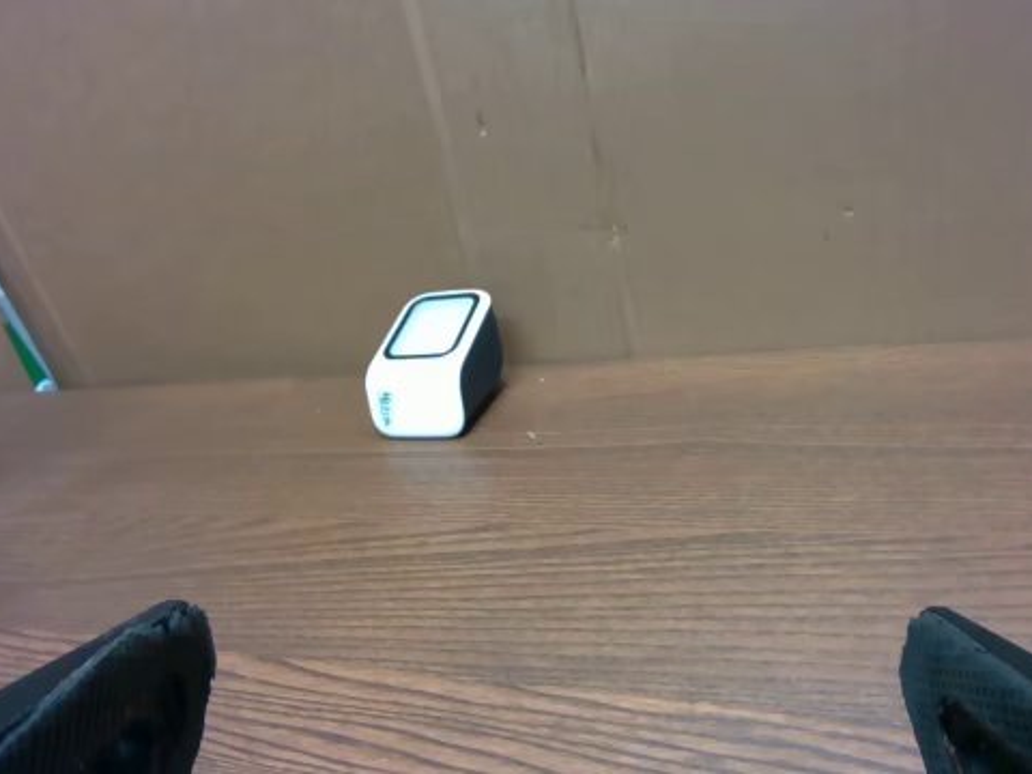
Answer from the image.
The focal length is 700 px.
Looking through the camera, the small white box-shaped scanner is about 22.1 in away.
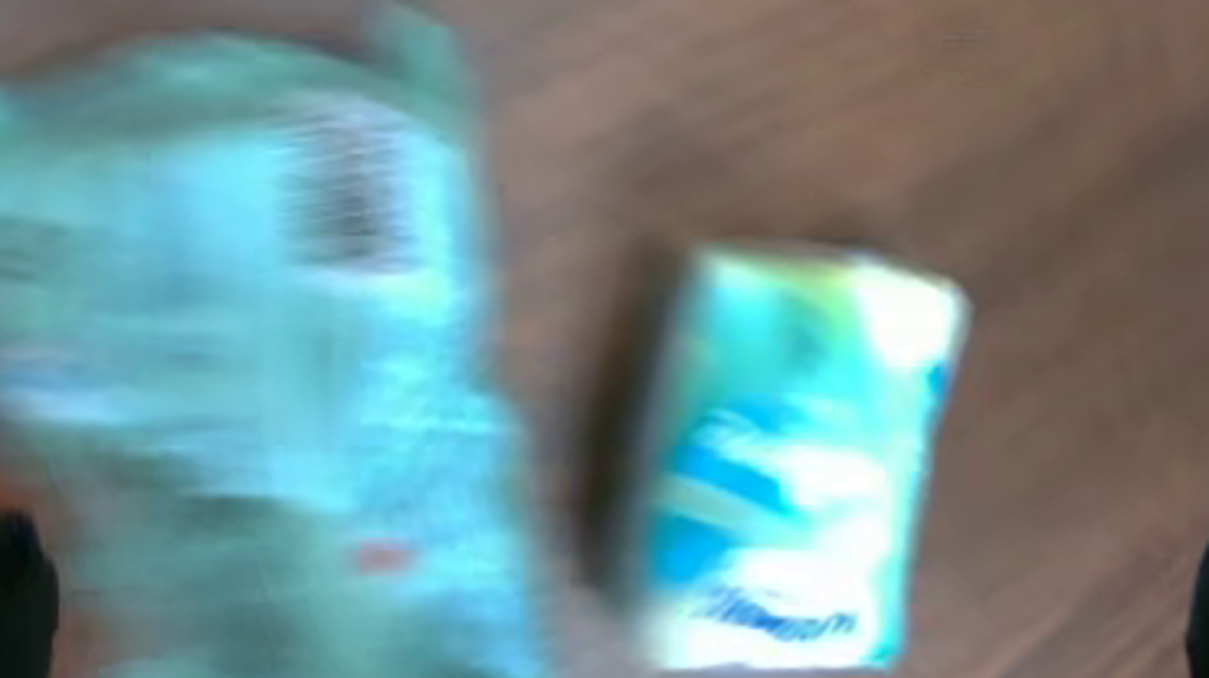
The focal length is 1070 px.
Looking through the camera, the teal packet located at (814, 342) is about 7.1 in away.
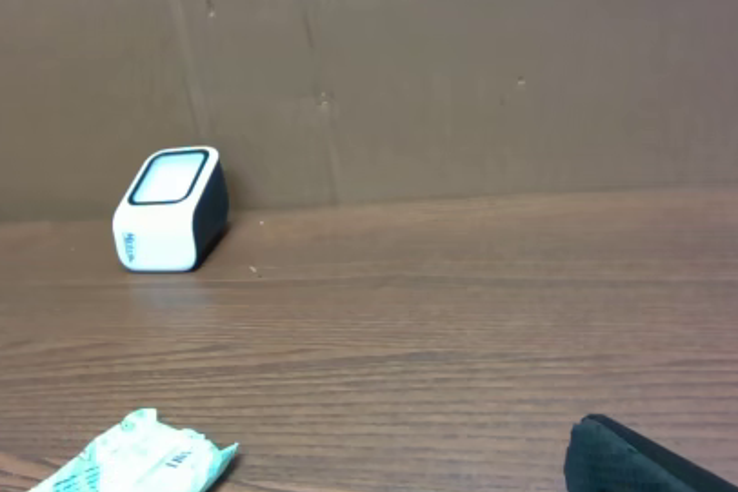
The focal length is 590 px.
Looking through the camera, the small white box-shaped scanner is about 22.1 in away.
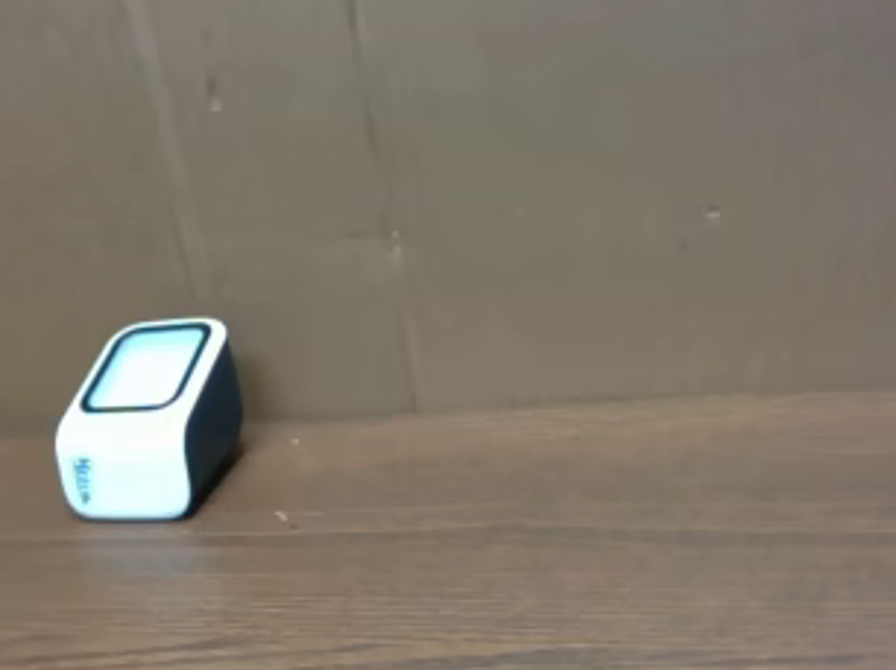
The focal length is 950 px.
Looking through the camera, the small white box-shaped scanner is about 22.1 in away.
